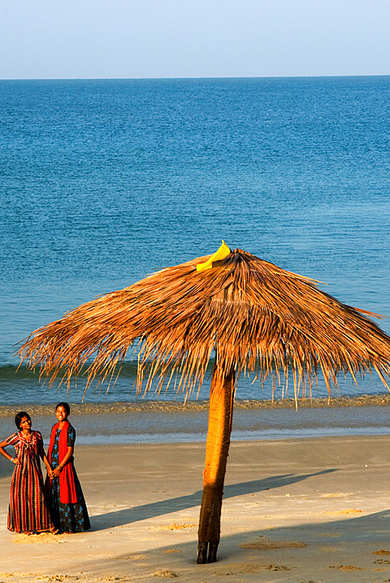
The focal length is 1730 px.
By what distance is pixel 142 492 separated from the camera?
2009 cm

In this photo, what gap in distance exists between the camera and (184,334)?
12.5 metres

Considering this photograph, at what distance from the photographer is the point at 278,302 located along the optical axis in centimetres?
1270

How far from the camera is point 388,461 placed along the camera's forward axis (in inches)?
911

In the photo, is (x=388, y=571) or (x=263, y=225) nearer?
(x=388, y=571)

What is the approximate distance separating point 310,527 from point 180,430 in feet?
32.6

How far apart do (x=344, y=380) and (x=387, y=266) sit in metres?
24.9

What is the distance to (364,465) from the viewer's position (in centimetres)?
2272

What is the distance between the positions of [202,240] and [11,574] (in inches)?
2199

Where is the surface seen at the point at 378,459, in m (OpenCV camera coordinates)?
(2.47, 2.26, 23.32)

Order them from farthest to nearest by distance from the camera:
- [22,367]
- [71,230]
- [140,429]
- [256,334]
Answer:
[71,230], [22,367], [140,429], [256,334]

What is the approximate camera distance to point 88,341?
43.7 ft

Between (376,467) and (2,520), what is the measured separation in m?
6.55

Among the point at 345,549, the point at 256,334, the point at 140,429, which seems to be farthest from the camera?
the point at 140,429

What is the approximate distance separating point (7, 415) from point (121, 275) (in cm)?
2799

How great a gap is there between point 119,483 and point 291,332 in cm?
885

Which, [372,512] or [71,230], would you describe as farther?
[71,230]

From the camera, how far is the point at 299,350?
12.5m

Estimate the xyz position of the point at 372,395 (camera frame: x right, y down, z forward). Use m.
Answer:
(3.19, 1.87, 31.08)

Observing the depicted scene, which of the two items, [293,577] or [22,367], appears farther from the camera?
[22,367]

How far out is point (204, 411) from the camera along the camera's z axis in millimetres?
28944

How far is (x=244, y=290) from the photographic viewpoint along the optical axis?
12780mm

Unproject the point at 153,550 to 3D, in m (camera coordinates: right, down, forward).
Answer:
(-0.37, 2.30, 15.33)
